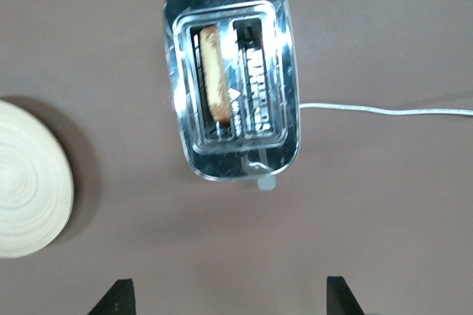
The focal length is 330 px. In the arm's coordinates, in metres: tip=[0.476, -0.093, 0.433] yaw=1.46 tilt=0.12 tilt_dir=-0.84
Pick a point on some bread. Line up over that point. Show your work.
Bread: pixel (213, 75)
Spot straight below the gripper: (258, 169)
Gap right in the image ≈ -0.055 m
Gap up in the image ≈ 0.117 m
Image right, in the arm's axes = (cos(yaw), sin(yaw)) = (cos(1.46), sin(1.46)) = (0.111, 0.994)
Image up, in the arm's axes = (-sin(yaw), cos(yaw)) = (-0.994, 0.111)
Move = gap right · image right + gap up · image up = -0.055 · (0.111, 0.994) + 0.117 · (-0.994, 0.111) = (-0.122, -0.042) m
Target = tip + move = (0.476, -0.093) + (-0.122, -0.042) = (0.354, -0.135) m
Length of the move = √((-0.122)² + (-0.042)²) = 0.129 m
Already lined up (within 0.02 m)? 0.129 ≥ 0.02, so no
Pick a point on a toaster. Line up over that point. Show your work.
Toaster: pixel (231, 75)
Spot straight below the gripper: (258, 169)
Gap right in the image ≈ -0.034 m
Gap up in the image ≈ 0.116 m
Image right, in the arm's axes = (cos(yaw), sin(yaw)) = (cos(1.46), sin(1.46)) = (0.111, 0.994)
Image up, in the arm's axes = (-sin(yaw), cos(yaw)) = (-0.994, 0.111)
Move = gap right · image right + gap up · image up = -0.034 · (0.111, 0.994) + 0.116 · (-0.994, 0.111) = (-0.119, -0.021) m
Target = tip + move = (0.476, -0.093) + (-0.119, -0.021) = (0.357, -0.114) m
Length of the move = √((-0.119)² + (-0.021)²) = 0.121 m
Already lined up (within 0.02 m)? 0.121 ≥ 0.02, so no
